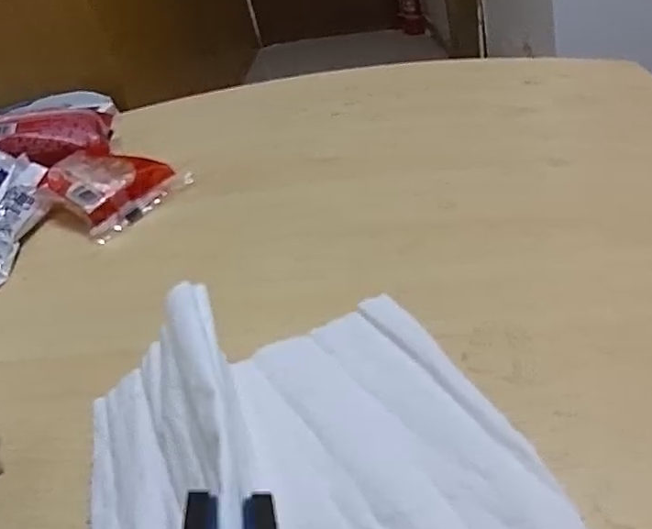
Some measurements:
[request] As seen in the photo, which lies farther from the camera: the spot at pixel <29, 413> or the spot at pixel <64, 153>?
[reply] The spot at pixel <64, 153>
[request] As seen in the photo, which lies farther from the camera: the spot at pixel <197, 359> or the spot at pixel <237, 329>?
[reply] The spot at pixel <237, 329>
[request] As seen in the photo, which lies farther from the camera: the spot at pixel <296, 114> or the spot at pixel <160, 281>?
[reply] The spot at pixel <296, 114>
[request] What's the distance from my viewpoint to the spot at pixel <281, 351>? I need it in mm.
[reply] 198 mm
[request] How far do you reckon the spot at pixel <29, 413> is from the spot at pixel <237, 329>? I need it in mm.
[reply] 92 mm
[request] What's the spatial distance between the spot at pixel <197, 359> and the spot at pixel <160, 281>? I need it in mm.
[reply] 98 mm
